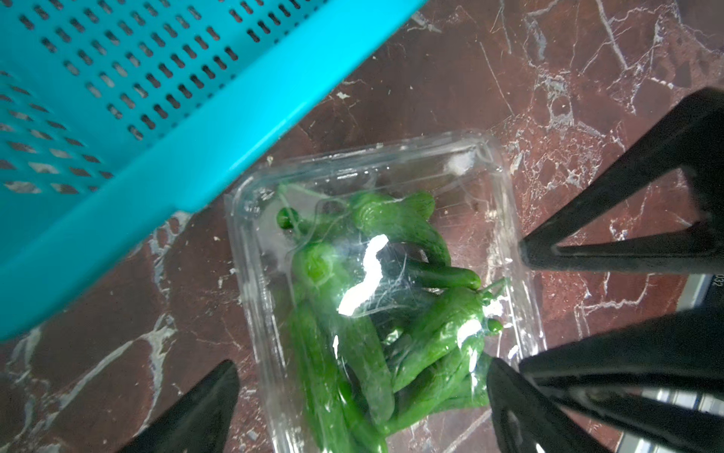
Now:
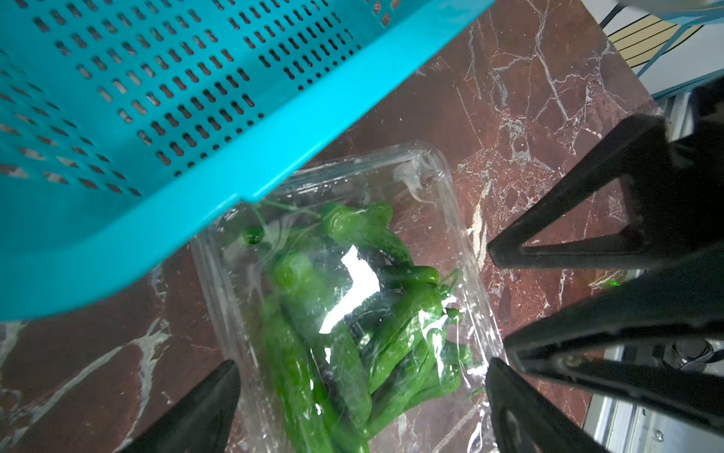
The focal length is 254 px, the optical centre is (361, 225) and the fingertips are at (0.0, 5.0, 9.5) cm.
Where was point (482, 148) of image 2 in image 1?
[512, 114]
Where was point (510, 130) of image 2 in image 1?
[547, 88]
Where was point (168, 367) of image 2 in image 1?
[176, 360]
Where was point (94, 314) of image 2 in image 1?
[105, 310]
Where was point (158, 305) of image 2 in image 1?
[162, 301]
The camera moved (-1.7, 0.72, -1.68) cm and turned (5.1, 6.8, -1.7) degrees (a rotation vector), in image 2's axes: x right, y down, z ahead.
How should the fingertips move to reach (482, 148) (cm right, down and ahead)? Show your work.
Match in image 1: (512, 114)
Lens distortion: small
Corrected for the turn = (512, 114) rotated by (-5.1, -6.8, 1.7) degrees = (472, 149)
Parallax in x = 472 - 482 = -10 px
Pixels from centre = 472 - 361 = 111 px
Depth = (focal length * move right - pixels from centre * move ahead) / parallax = (254 * (-1.7) - 111 * (-1.68)) / (-10) = (-431.8 - (-186.48)) / (-10) = -245.32 / (-10) = 24.5 cm
Right of the camera ~ 11.8 cm
Down from the camera ~ -7.0 cm
Offset = (right, down, depth) - fingertips = (11.8, -7.0, 24.5) - (0.0, 5.0, 9.5) = (11.8, -12.0, 15.0) cm
Would the fingertips close on that exact spot? no
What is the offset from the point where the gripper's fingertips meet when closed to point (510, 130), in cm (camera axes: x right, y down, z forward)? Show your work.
Match in image 1: (547, 88)
Lens distortion: small
Corrected for the turn = (547, 88) rotated by (-5.1, -6.8, 1.7) degrees = (501, 129)
Parallax in x = 501 - 510 = -9 px, too small to triangulate
Depth by eye ~ 25.8 cm
Right of the camera ~ 15.2 cm
Down from the camera ~ -9.1 cm
Offset = (right, down, depth) - fingertips = (15.2, -9.1, 25.8) - (0.0, 5.0, 9.5) = (15.2, -14.1, 16.3) cm
Would the fingertips close on that exact spot? no
